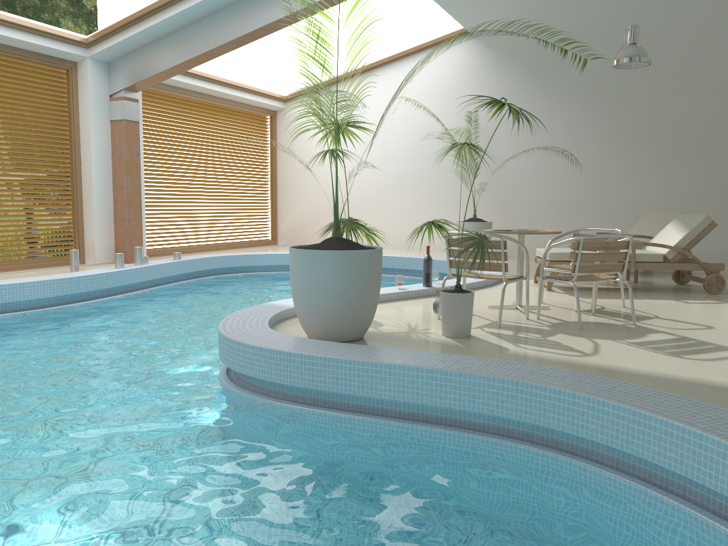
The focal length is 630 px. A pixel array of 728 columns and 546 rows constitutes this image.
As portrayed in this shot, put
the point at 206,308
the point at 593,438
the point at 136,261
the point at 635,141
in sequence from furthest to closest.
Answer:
the point at 635,141
the point at 136,261
the point at 206,308
the point at 593,438

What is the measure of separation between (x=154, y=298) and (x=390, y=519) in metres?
6.18

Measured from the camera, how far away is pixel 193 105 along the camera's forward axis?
1199 centimetres

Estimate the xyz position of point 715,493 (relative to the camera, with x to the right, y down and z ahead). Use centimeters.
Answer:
(140, 88, 251)

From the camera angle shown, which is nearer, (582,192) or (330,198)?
(582,192)

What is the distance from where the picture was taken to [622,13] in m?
11.0

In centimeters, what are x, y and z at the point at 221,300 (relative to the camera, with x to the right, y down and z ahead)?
(-178, 34, 786)

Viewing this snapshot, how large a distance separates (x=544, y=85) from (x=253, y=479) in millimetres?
10601

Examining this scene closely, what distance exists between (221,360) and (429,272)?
116 inches

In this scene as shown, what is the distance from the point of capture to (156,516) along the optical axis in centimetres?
244

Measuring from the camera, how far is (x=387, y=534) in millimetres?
2313

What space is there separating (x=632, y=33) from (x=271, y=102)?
24.5 ft

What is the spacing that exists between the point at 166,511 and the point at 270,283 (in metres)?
7.17

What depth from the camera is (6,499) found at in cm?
257

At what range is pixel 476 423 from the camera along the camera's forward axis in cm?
340

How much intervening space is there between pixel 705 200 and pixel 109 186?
32.1 ft

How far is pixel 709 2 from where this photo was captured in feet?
34.2

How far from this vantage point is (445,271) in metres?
9.91

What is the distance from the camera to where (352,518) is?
2431 millimetres

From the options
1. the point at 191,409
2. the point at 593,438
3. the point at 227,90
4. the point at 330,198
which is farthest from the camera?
the point at 330,198

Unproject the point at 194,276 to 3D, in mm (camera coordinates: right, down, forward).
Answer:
(-2709, 51, 10072)

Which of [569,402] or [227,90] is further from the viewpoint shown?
[227,90]
